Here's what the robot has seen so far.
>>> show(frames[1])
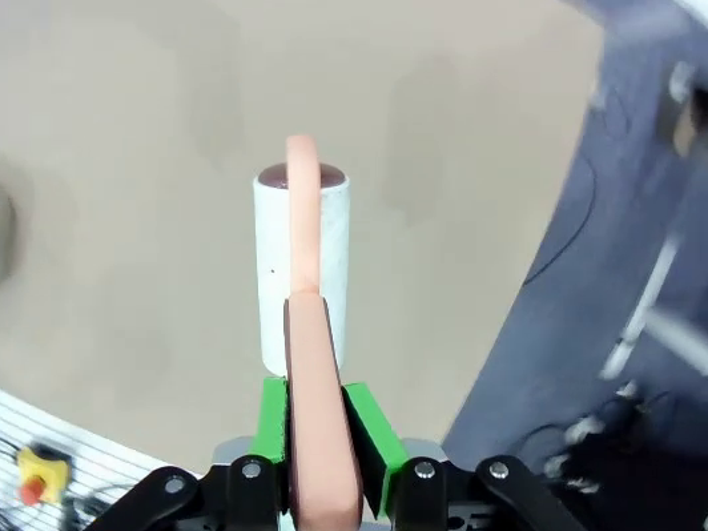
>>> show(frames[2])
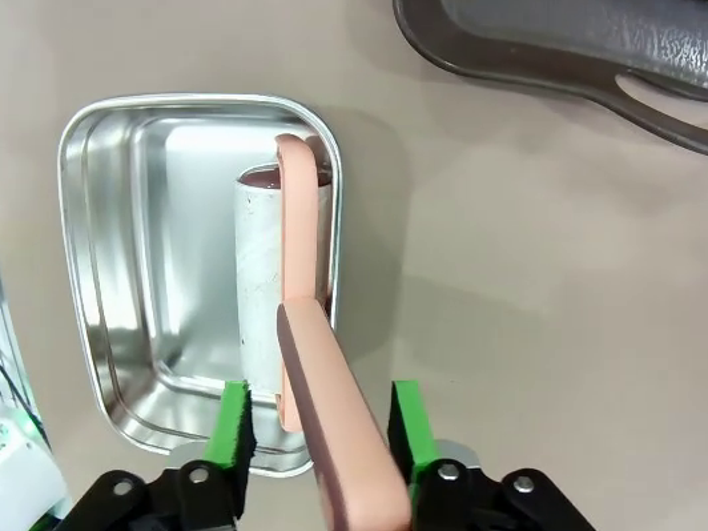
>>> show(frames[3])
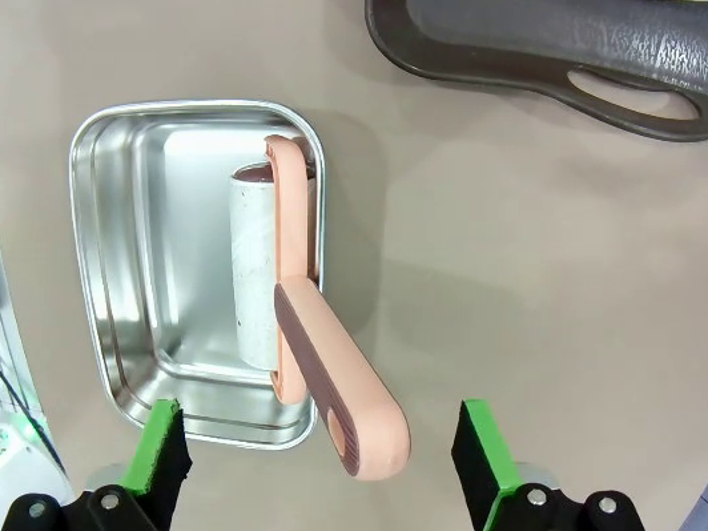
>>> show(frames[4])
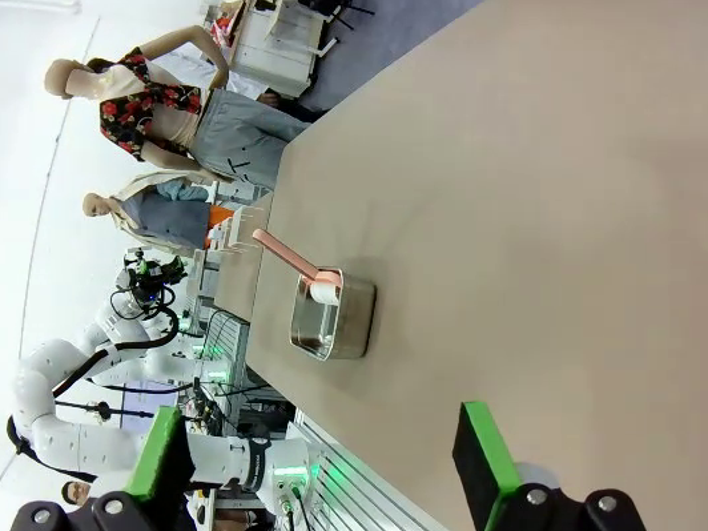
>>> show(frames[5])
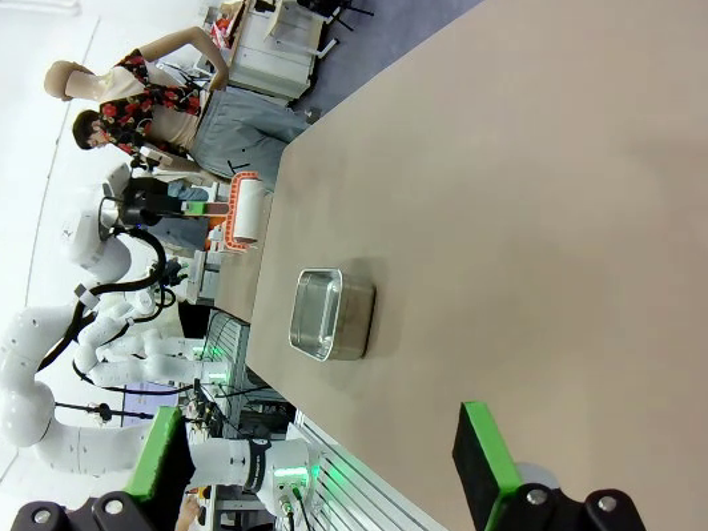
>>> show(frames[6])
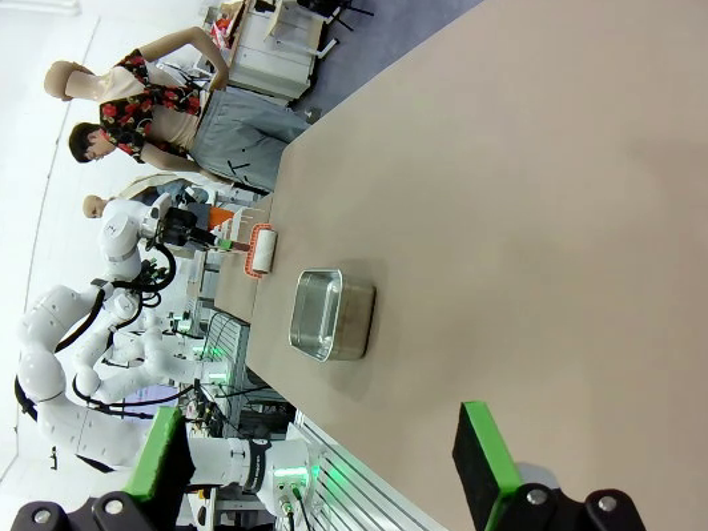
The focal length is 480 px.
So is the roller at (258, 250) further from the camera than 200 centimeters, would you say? no
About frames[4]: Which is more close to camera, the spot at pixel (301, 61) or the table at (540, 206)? the table at (540, 206)
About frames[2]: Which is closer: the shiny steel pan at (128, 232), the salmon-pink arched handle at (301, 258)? the salmon-pink arched handle
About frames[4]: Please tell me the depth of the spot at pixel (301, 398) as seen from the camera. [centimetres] 81.5 centimeters
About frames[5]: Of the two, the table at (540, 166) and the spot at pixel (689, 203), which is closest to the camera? the spot at pixel (689, 203)
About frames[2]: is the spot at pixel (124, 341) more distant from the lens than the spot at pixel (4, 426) no
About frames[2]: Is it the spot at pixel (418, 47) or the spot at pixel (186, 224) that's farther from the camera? the spot at pixel (186, 224)
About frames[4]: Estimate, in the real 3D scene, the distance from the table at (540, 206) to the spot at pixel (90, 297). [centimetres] 475.4 centimeters
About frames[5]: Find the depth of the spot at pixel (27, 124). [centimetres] 375.1 centimeters
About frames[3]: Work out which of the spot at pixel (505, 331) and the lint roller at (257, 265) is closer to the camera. the lint roller at (257, 265)
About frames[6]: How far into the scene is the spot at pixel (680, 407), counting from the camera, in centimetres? 24.7 centimeters
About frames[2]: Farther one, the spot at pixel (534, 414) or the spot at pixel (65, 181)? the spot at pixel (534, 414)
